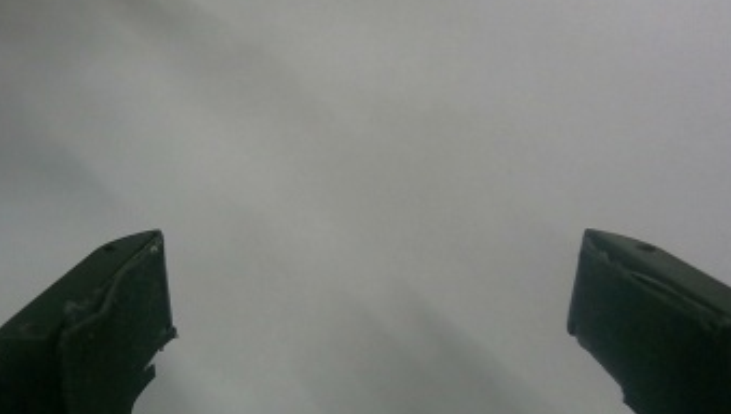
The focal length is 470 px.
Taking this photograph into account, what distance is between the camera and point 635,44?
0.204 metres

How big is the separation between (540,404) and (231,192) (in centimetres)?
11.3

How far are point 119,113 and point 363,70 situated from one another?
9.7cm

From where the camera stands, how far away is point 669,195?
165mm

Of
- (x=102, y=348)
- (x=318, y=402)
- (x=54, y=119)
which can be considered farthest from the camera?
(x=54, y=119)

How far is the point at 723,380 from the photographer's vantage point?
64 mm

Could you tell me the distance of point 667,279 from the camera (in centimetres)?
7.5

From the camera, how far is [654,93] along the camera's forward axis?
0.189 metres

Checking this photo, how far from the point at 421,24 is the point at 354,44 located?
3.1 centimetres

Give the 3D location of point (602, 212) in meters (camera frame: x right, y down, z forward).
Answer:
(0.078, 0.002, 0.160)

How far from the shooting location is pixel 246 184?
0.160m

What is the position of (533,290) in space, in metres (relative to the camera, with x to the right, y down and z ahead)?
(0.050, 0.025, 0.145)

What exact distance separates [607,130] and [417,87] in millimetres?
71

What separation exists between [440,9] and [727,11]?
0.122 m

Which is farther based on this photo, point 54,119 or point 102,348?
point 54,119

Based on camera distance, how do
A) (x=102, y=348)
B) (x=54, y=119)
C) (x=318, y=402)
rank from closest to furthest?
1. (x=102, y=348)
2. (x=318, y=402)
3. (x=54, y=119)

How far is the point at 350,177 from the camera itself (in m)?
0.163

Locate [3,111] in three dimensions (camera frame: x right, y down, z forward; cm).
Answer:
(-14.2, -3.8, 17.4)

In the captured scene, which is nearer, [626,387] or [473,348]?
[626,387]

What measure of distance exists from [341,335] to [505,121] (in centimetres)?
10.1

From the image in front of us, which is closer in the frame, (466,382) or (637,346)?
(637,346)

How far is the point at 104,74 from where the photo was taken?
18.5 cm

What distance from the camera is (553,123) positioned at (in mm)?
179
